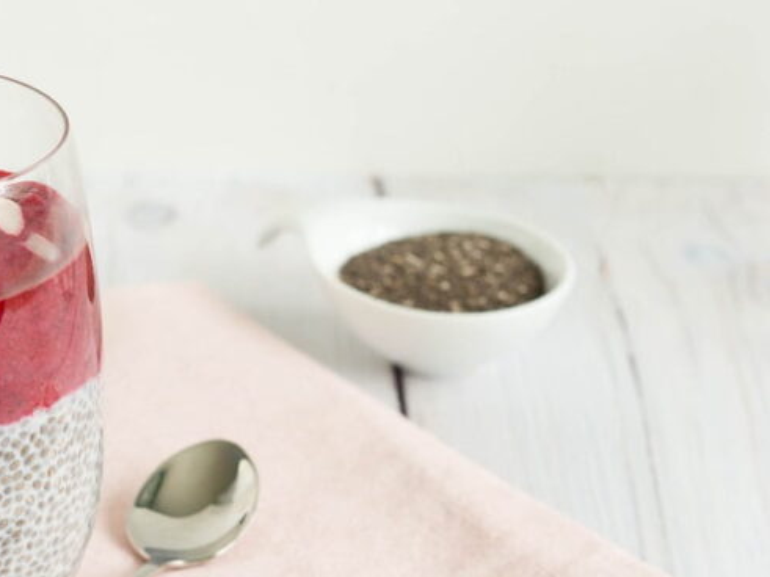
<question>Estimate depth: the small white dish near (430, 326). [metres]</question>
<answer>0.651 metres</answer>
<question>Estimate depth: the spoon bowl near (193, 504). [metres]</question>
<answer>0.558 metres</answer>
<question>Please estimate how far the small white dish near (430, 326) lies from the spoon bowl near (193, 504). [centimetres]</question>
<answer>12.3 centimetres</answer>
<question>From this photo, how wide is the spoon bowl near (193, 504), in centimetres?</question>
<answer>2.5 centimetres</answer>
